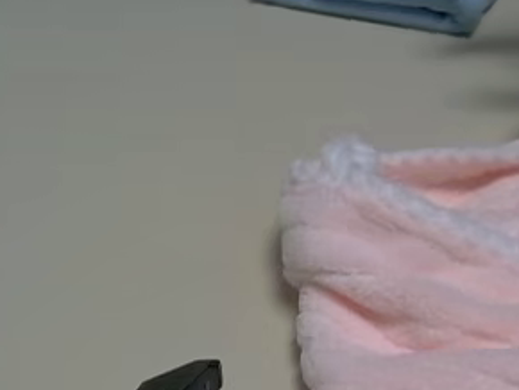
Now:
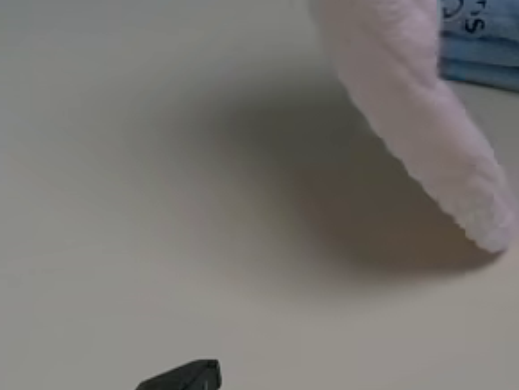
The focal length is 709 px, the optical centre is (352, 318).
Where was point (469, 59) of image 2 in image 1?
[377, 1]
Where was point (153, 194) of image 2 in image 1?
[102, 130]
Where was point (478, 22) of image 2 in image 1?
out of view
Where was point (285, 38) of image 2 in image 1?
out of view
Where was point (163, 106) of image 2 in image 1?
[97, 51]
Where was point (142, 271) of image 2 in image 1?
[105, 194]
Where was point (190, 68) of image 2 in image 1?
[116, 15]
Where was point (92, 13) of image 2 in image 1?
out of view
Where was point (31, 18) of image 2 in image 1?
out of view
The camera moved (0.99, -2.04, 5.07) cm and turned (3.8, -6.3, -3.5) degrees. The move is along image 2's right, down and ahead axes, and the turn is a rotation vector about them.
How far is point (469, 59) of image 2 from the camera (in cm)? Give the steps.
Same point in image 1: (377, 1)
Lens distortion: small
Without the rotation = (377, 1) rotated by (-3.8, 6.3, 3.5) degrees = (472, 57)
Parallax in x = 472 − 469 = 3 px, too small to triangulate
Depth ≈ 42.9 cm
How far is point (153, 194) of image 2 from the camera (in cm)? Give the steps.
Same point in image 1: (102, 130)
Lens distortion: small
Without the rotation = (102, 130) rotated by (-3.8, 6.3, 3.5) degrees = (200, 173)
Parallax in x = 200 − 153 = 47 px
Pixels from centre = 200 − 352 = -152 px
Depth = (focal length × move right − pixels from centre × move ahead) ÷ parallax = (709 × 0.99 − (-152) × 5.07) ÷ 47 = (701.91 − (-770.64)) ÷ 47 = 1472.55 ÷ 47 = 31.3 cm
